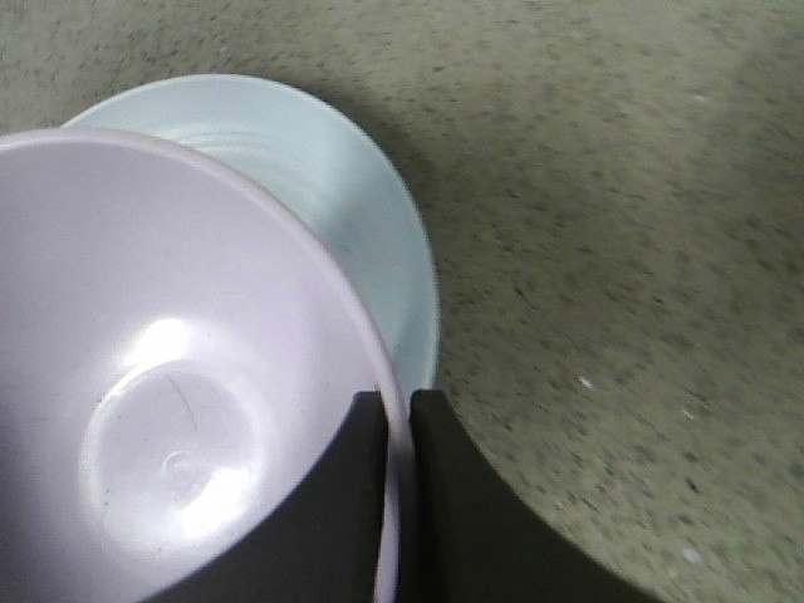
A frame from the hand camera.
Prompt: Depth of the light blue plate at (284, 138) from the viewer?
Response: Approx. 255 millimeters.

